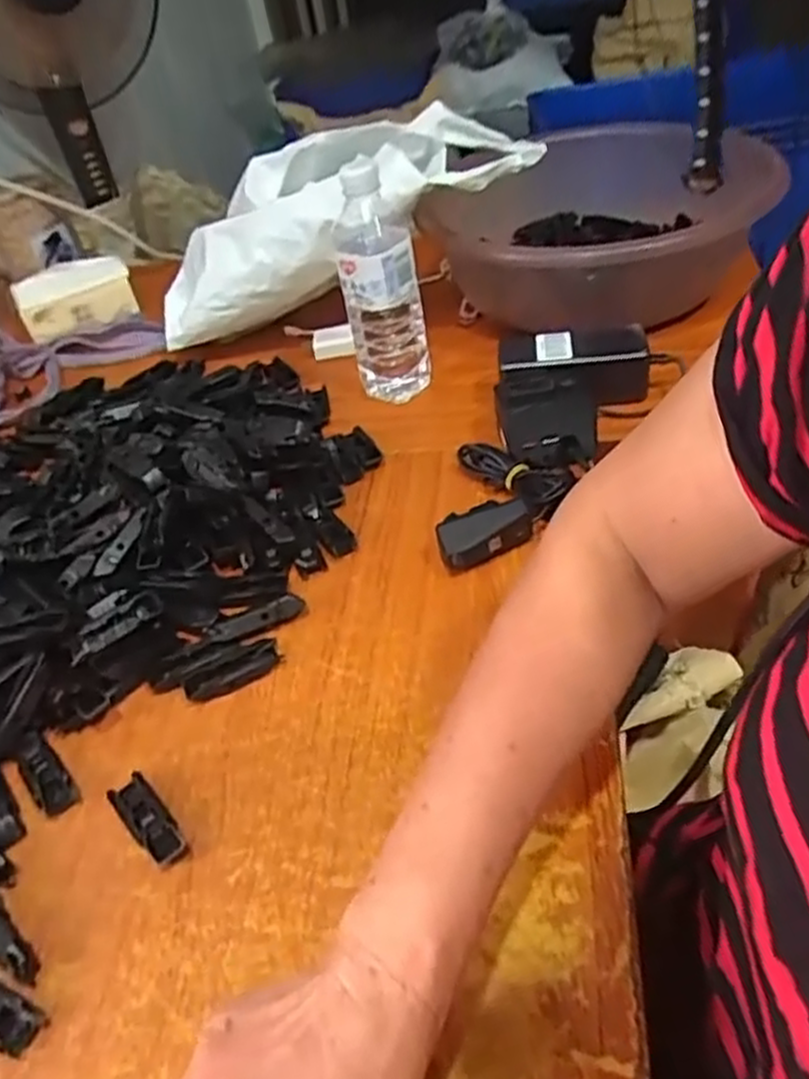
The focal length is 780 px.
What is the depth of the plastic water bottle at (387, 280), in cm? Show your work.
Opposite edges: (358, 157), (399, 403)
Actual size ≈ 22.6 cm
Size in pixels = sqrt((399 - 358)^2 + (403 - 157)^2) = 249 px
Distance from the camera = focal length * actual size / size in pixels = 780 * 22.6 / 249 = 70.8 cm
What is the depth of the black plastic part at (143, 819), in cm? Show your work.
Opposite edges: (123, 785), (178, 861)
Actual size ≈ 5.5 cm
Size in pixels = sqrt((178 - 123)^2 + (861 - 785)^2) = 94 px
Distance from the camera = focal length * actual size / size in pixels = 780 * 5.5 / 94 = 45.6 cm
